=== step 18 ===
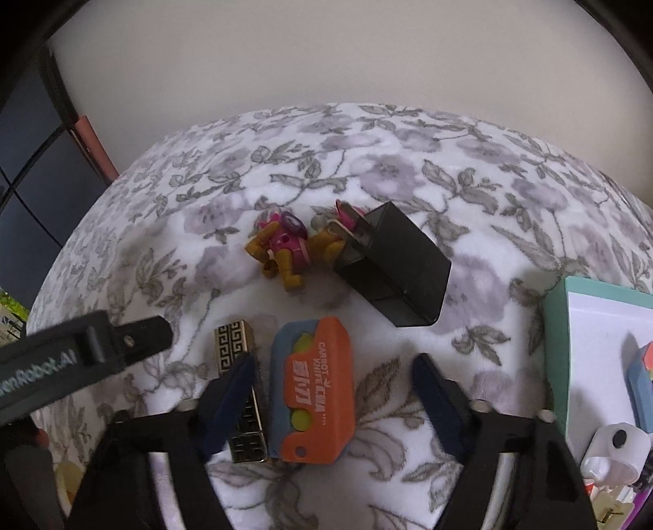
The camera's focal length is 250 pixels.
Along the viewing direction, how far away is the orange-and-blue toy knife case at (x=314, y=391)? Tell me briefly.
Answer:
Close to 0.102 m.
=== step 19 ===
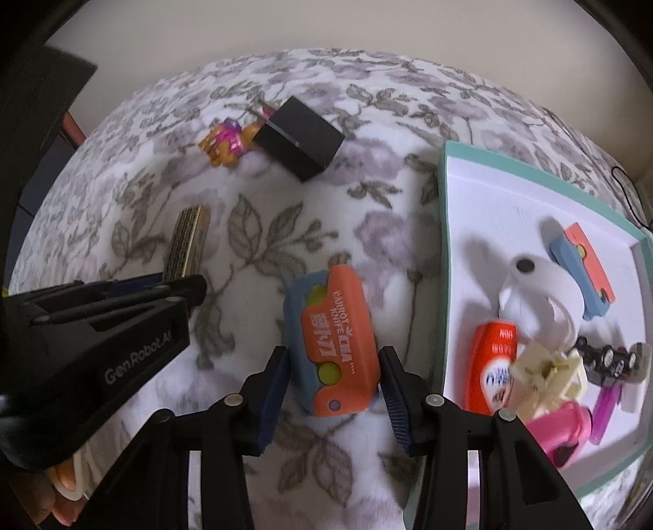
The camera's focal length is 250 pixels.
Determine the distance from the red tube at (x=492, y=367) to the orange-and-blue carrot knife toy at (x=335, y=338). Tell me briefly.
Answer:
I'd say 0.075 m.
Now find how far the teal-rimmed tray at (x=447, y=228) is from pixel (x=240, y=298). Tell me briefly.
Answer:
0.120 m
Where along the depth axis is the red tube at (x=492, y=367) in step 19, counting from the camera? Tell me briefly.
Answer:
It's 0.095 m away.
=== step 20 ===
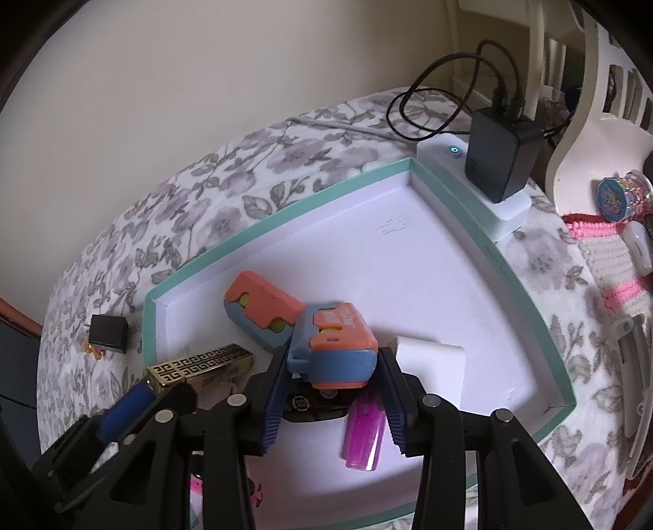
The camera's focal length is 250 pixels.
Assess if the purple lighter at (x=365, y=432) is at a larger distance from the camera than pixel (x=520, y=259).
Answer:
no
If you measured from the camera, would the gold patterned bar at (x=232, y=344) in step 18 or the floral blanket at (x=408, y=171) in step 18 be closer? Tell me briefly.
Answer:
Closer: the gold patterned bar
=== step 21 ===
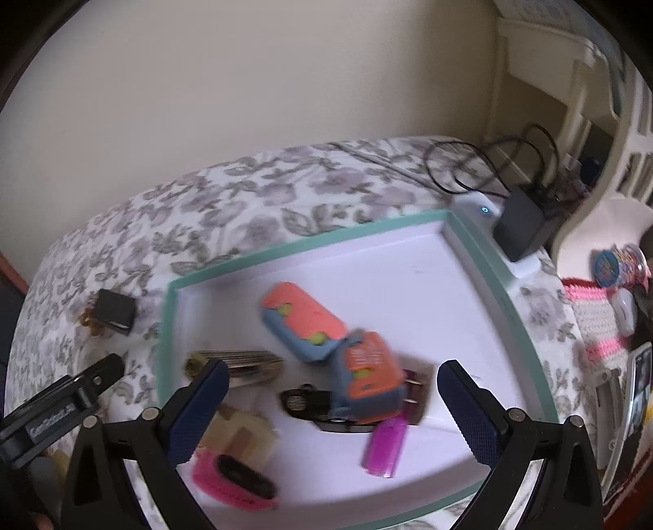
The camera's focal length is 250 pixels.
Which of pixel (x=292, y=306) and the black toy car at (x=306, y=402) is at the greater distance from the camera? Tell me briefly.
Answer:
Pixel (x=292, y=306), by depth.
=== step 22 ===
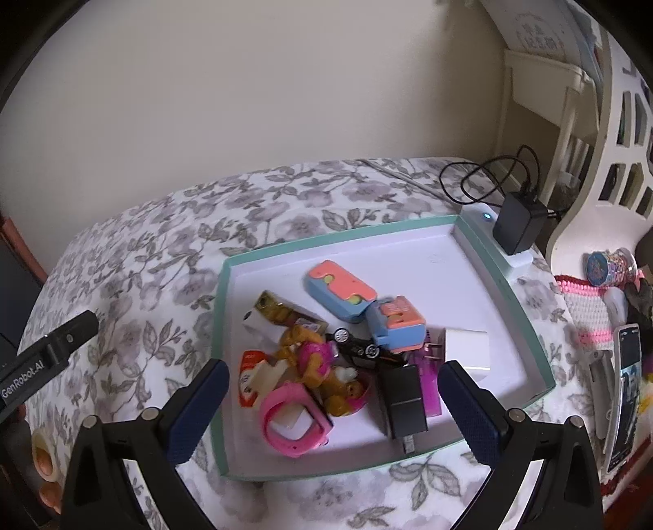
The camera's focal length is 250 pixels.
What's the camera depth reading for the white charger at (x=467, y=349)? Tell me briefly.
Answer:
Estimated at 0.176 m.
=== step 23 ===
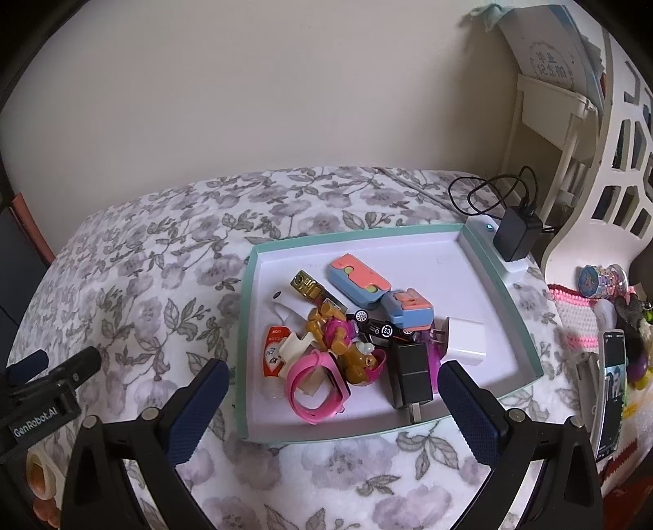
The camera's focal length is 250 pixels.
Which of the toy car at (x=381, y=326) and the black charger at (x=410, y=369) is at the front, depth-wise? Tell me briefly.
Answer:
The black charger sits closer.
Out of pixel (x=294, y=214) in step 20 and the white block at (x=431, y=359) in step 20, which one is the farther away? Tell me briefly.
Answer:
Pixel (x=294, y=214) in step 20 is more distant.
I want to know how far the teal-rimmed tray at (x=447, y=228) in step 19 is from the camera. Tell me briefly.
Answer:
It's 0.114 m away.
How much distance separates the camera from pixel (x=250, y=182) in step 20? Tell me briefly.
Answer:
Estimated at 0.275 m.
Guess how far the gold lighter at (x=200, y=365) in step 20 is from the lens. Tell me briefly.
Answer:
About 0.138 m.
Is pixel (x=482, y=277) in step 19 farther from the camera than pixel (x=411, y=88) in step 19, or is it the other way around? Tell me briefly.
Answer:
Pixel (x=411, y=88) in step 19 is more distant.
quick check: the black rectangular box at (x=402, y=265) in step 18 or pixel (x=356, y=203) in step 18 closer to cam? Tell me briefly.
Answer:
the black rectangular box at (x=402, y=265) in step 18
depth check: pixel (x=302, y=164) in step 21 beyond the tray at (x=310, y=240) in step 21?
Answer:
yes
